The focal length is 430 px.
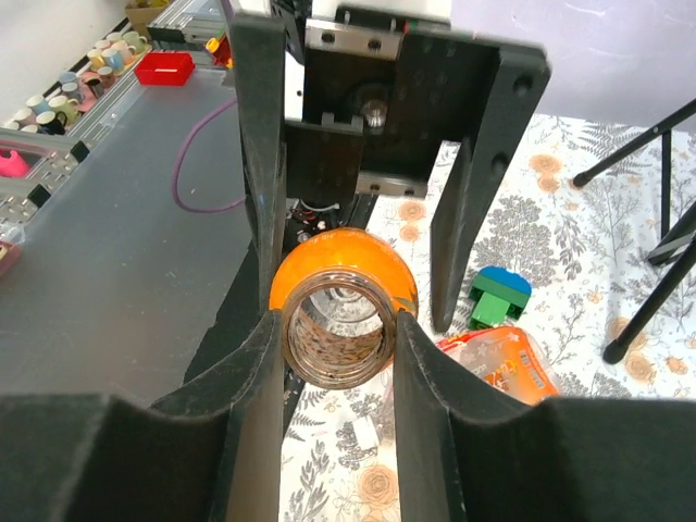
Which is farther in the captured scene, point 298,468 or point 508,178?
point 508,178

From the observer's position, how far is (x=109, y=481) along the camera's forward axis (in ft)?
0.123

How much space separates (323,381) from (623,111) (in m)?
0.788

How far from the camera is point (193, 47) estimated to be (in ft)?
3.070

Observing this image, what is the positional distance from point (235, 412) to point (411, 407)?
0.042m

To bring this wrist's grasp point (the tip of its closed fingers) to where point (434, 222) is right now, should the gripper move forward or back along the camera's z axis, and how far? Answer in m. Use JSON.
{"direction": "forward", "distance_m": 0.076}

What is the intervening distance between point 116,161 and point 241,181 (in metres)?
0.247

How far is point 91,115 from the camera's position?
0.821m

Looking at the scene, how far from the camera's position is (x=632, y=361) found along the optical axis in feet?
1.529

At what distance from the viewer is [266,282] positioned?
0.610ft

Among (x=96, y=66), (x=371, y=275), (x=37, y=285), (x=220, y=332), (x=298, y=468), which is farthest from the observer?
(x=96, y=66)

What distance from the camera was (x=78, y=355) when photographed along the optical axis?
21.06 inches

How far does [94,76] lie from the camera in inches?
90.58

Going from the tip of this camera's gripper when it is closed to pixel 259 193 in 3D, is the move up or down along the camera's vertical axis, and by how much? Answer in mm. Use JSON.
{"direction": "up", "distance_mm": 50}

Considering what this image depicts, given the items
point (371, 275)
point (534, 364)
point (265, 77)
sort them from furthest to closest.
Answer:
point (534, 364)
point (265, 77)
point (371, 275)

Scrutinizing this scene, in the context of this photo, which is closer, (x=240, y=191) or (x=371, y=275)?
(x=371, y=275)

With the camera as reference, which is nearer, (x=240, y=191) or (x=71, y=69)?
(x=240, y=191)

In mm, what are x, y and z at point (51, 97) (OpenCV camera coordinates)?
(-1546, -877, 2199)

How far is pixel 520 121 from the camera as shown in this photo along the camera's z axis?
0.177 m

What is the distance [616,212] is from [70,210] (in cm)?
82.3

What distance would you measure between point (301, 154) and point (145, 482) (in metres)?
0.183

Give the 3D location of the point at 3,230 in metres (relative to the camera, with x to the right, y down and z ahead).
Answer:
(-0.544, -0.057, 0.667)

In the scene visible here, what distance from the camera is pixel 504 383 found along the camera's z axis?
0.402 meters

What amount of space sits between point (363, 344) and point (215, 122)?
73.1 centimetres

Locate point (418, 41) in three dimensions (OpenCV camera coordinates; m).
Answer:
(0.028, -0.090, 0.171)

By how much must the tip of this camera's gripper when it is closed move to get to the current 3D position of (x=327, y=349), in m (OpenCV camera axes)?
(-0.006, 0.009, -0.004)

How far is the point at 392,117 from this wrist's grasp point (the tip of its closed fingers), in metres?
0.102
